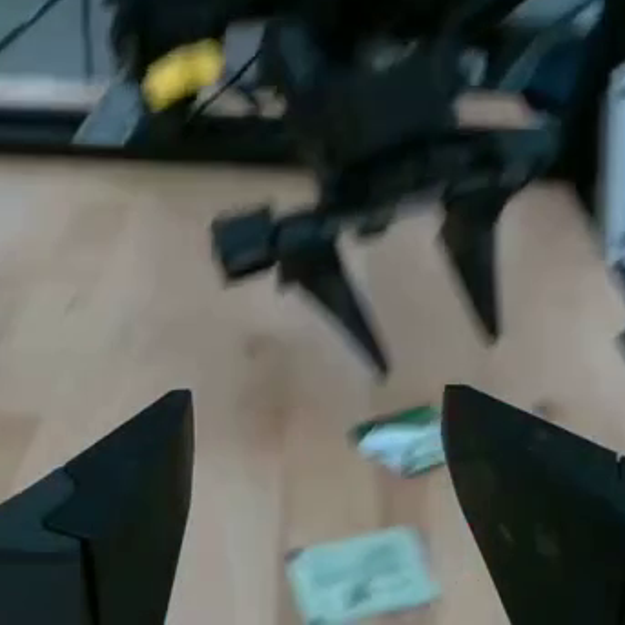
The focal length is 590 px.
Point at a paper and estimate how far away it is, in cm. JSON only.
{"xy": [358, 578], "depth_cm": 26.7}
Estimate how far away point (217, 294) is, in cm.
41.1
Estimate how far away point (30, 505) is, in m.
0.065
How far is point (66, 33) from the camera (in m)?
2.971
